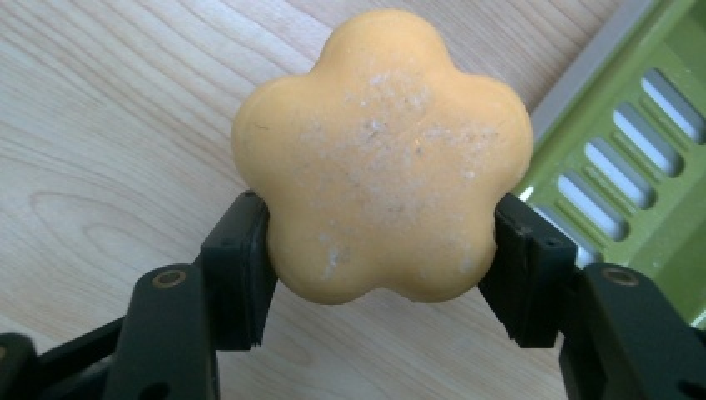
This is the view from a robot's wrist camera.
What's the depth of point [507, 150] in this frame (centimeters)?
7.0

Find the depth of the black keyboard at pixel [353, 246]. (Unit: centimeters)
Black keyboard not found.

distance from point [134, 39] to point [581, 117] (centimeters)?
17.2

